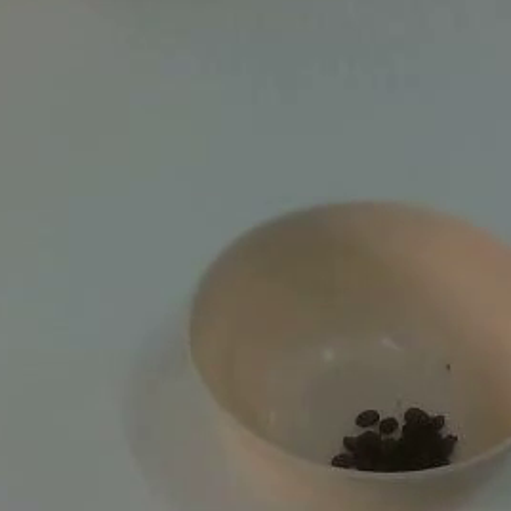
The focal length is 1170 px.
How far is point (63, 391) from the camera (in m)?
0.515
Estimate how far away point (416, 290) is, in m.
0.505
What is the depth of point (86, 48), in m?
0.693
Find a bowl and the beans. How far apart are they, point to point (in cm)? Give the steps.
Bowl: at (374, 309), depth ~ 51.4 cm
Beans: at (397, 441), depth ~ 48.8 cm
Gap across the image ~ 5.7 cm
Depth gap = 51.4 - 48.8 = 2.6 cm
Total distance = sqrt(gap across the image**2 + depth gap**2) = sqrt(5.7**2 + 2.6**2) = 6.3 cm
